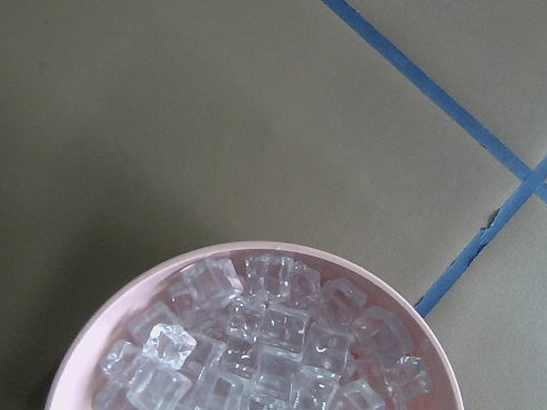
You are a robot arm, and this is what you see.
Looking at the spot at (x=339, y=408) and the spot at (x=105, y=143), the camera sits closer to the spot at (x=339, y=408).
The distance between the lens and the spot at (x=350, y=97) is 0.34 metres.
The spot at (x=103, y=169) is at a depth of 0.34 metres.
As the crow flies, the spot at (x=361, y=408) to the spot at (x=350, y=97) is 0.19 metres.
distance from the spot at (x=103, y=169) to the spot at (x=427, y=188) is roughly 0.21 metres
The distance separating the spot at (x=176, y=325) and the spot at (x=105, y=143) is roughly 0.13 metres.
